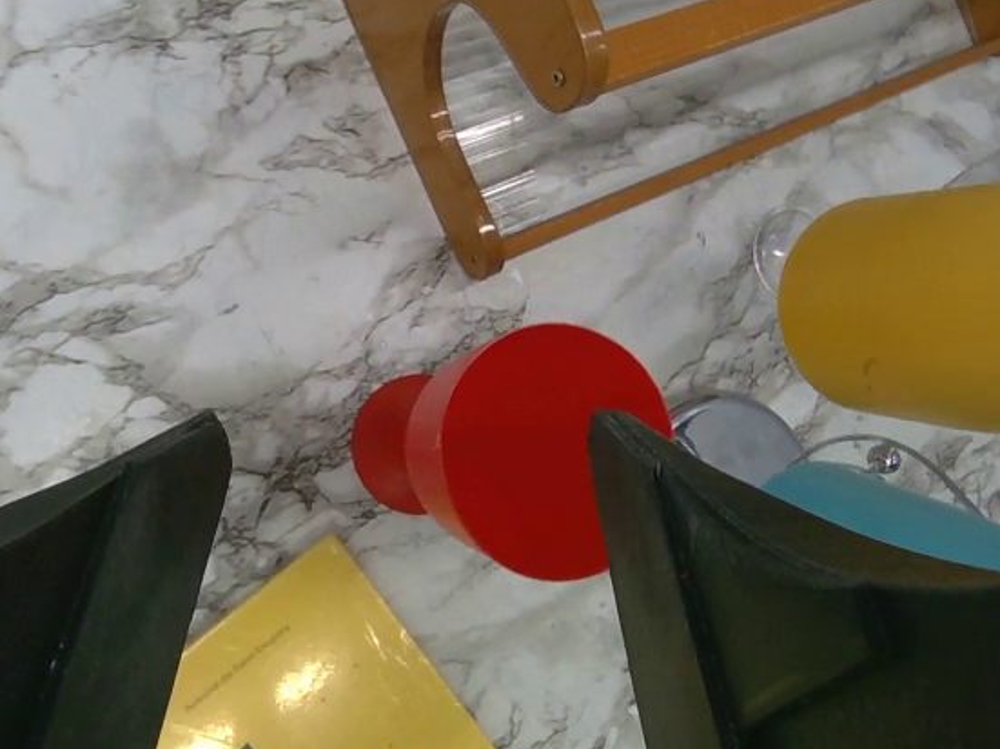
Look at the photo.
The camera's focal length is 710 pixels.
Q: How far ahead, along the approach direction, is the yellow book near (309, 677) from the gripper fingers, in millimetres?
A: 12 mm
Q: Whether the yellow book near (309, 677) is to the gripper's right. Return a boolean.
A: false
